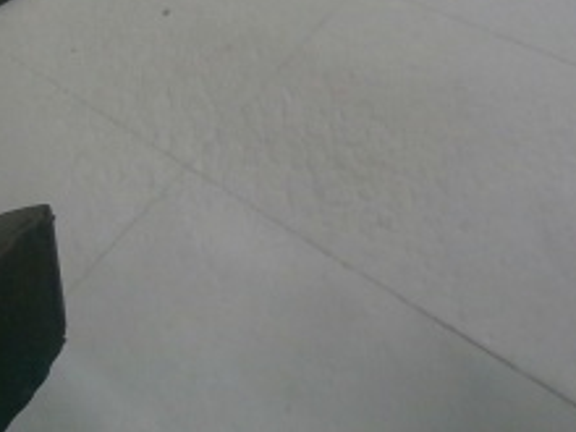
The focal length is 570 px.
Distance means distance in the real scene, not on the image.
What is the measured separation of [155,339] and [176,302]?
0.010 meters

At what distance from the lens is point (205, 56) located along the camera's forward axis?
187 millimetres

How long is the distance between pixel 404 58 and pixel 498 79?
0.029m

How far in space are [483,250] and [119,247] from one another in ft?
0.316

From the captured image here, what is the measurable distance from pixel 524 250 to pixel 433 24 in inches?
3.27

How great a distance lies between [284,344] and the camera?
139mm

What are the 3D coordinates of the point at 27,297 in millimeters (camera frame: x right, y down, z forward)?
(-35, 11, 77)

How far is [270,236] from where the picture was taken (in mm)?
153

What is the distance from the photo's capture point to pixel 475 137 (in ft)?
0.533

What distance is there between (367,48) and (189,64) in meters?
0.059

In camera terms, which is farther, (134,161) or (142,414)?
(134,161)

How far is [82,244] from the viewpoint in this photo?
0.515 ft

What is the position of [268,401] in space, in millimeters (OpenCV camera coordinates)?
(-5, 43, 133)

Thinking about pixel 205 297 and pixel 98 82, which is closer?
pixel 205 297

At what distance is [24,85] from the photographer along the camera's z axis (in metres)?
0.188

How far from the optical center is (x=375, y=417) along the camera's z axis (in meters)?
0.129

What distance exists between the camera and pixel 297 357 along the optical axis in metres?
0.137

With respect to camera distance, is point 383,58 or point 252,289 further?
point 383,58

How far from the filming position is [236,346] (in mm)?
140

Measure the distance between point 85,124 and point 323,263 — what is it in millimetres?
89

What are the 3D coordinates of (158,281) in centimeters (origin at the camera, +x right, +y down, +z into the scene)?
(-3.4, 1.7, 15.0)
